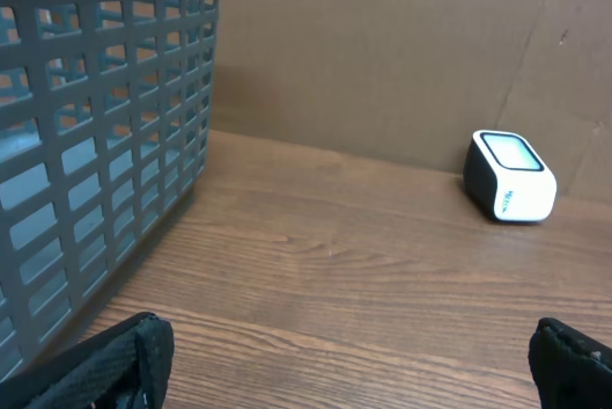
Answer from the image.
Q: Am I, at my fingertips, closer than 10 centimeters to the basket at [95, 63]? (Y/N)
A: N
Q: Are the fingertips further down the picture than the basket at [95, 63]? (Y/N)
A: Y
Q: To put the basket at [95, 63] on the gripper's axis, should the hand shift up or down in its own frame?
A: up
